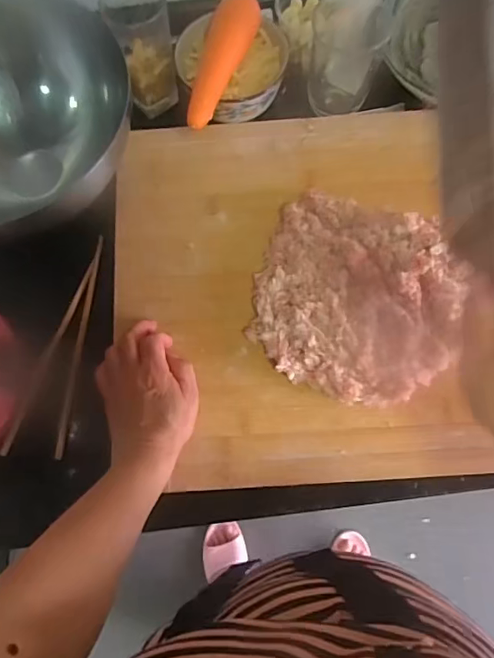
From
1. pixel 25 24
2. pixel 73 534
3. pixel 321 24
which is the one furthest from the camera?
pixel 321 24

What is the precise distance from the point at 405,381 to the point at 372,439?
63 mm

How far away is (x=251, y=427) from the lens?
48.7 cm

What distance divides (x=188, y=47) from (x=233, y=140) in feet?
0.369

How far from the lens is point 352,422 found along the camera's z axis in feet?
1.607

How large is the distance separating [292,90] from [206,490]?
47.2 cm

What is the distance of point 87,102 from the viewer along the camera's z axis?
1.736ft

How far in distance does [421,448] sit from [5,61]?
549 millimetres

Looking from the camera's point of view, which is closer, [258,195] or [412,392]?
[412,392]

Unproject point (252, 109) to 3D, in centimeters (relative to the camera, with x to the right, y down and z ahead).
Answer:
(0.5, -24.3, 56.0)

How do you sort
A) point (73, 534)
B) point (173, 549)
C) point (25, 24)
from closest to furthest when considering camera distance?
point (73, 534) < point (25, 24) < point (173, 549)

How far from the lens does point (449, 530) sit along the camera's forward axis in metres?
1.183

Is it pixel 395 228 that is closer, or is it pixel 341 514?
pixel 395 228

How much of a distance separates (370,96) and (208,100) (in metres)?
0.204

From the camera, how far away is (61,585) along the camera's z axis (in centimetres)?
31.0

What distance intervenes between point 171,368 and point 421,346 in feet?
0.765

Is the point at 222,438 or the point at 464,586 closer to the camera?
the point at 222,438

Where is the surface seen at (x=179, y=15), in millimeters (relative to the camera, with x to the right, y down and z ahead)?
(-79, -367, 587)

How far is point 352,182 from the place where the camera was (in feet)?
1.823

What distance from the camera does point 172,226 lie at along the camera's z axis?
543mm

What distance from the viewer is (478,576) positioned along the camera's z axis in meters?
1.161

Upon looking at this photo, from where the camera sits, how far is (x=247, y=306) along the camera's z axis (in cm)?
52.1

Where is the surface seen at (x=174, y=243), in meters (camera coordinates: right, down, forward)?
(-0.077, -0.091, 0.538)
